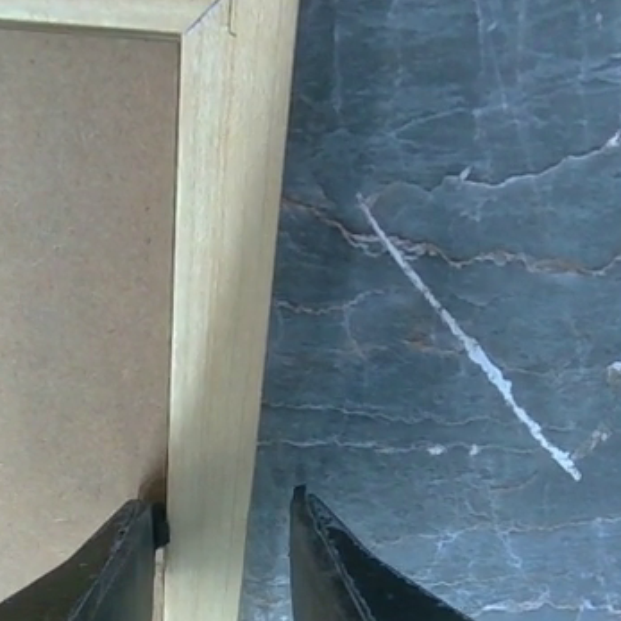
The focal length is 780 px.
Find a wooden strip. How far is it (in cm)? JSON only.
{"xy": [235, 49], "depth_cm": 11.4}
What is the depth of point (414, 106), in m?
0.119
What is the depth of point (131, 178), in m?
0.128
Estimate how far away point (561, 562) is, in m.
0.159
